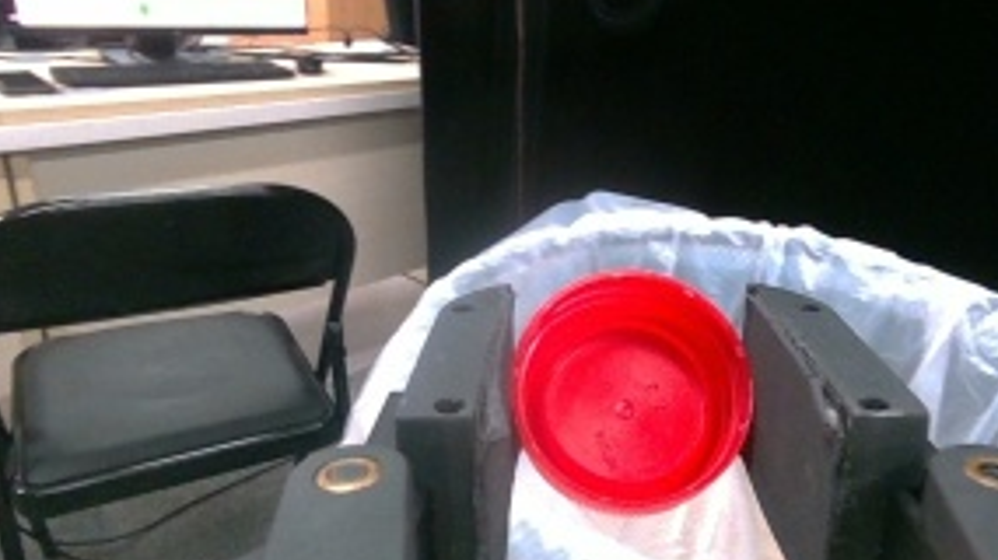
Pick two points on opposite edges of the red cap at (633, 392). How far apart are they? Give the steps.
True span ≈ 3.0 cm
Edge pixels: (633, 271), (633, 512)
Apparent span = 512 − 271 = 241 px
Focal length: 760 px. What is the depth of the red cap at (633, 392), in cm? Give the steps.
Distance = focal length × true span / apparent span = 760 × 3.0 / 241 = 9.5 cm
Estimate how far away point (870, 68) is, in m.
1.22
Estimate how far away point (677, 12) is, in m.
1.47
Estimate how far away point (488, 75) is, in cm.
158.1
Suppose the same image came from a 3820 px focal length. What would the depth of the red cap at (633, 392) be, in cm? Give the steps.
Distance = focal length × true span / apparent span = 3820 × 3.0 / 241 = 47.6 cm
